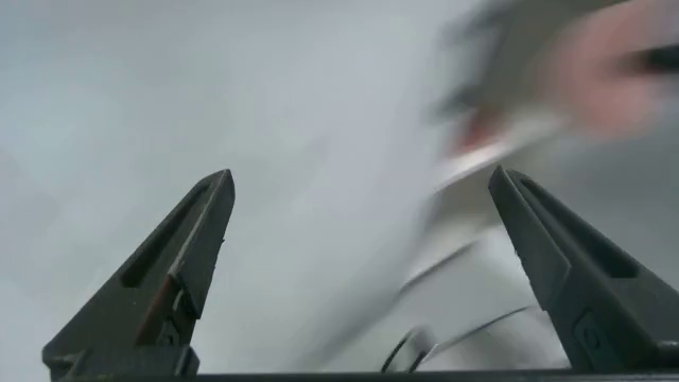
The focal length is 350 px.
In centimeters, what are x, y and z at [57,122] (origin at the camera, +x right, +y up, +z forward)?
(-14.0, 3.8, 17.4)

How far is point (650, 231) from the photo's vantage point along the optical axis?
2.108 ft

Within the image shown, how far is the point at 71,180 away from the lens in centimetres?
19.5

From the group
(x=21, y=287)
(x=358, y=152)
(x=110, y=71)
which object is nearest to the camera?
(x=110, y=71)

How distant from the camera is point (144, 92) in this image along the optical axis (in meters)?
0.191

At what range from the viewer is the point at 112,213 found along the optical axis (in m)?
0.223

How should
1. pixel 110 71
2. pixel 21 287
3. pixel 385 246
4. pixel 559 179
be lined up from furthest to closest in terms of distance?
pixel 559 179 > pixel 385 246 > pixel 21 287 > pixel 110 71

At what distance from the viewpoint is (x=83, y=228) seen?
0.216 meters

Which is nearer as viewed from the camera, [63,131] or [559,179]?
[63,131]

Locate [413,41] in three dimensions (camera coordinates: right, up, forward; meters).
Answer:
(0.070, 0.140, 0.311)

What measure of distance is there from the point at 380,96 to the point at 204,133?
169mm

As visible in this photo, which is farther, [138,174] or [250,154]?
[250,154]

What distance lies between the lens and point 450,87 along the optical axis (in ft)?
1.316

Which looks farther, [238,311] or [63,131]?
[238,311]

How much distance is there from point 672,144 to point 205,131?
2.390 feet

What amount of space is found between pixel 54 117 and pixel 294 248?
0.260 metres

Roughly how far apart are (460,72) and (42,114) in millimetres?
379

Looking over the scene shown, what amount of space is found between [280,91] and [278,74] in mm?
13

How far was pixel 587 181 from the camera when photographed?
0.684 meters

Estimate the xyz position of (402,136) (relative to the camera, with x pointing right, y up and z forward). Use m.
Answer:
(0.076, 0.069, 0.396)

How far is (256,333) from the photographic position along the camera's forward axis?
464 millimetres

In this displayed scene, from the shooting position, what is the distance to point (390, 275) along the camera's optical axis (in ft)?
2.280

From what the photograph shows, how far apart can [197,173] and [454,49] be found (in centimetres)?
28.4
